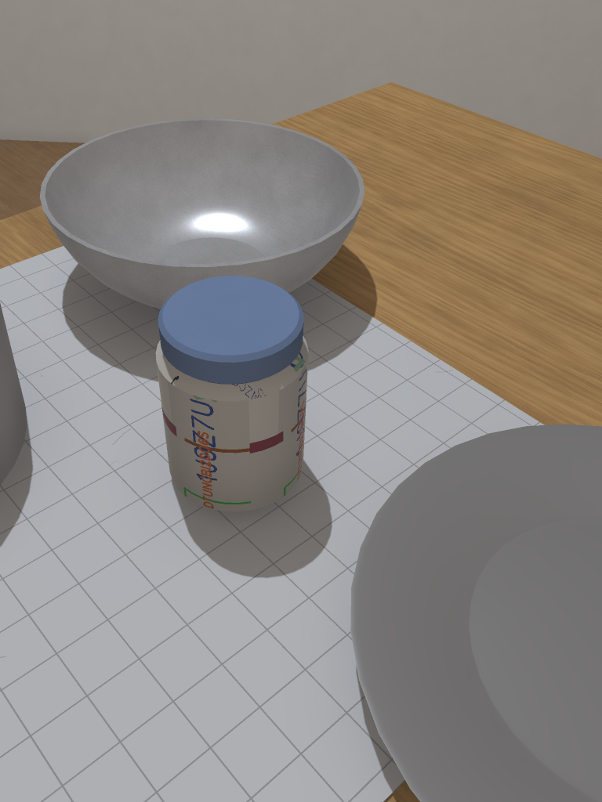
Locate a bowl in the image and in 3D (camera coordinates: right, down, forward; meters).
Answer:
(201, 205), at (-0.072, -0.141, 0.552)

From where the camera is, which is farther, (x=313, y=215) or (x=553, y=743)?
(x=313, y=215)

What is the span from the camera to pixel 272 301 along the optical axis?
32.6 cm

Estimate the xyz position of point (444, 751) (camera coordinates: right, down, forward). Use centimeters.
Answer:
(5.0, 12.3, 26.8)

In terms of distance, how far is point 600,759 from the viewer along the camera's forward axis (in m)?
0.277

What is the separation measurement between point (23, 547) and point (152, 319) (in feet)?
0.584

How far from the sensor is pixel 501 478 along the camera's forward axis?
0.366 m

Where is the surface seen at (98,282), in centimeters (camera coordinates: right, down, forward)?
(-13.3, -7.8, 50.2)

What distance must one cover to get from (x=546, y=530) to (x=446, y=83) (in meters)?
2.435

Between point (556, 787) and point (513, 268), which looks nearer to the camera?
point (556, 787)

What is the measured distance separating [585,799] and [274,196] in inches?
16.39

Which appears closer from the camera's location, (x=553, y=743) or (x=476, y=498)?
(x=553, y=743)

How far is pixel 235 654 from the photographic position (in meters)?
0.307

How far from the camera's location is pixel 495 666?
0.993 ft

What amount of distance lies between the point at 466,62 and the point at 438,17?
16.8 cm

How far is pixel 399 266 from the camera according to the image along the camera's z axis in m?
0.531

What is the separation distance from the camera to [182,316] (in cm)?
31.6

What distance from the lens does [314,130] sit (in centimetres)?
70.0
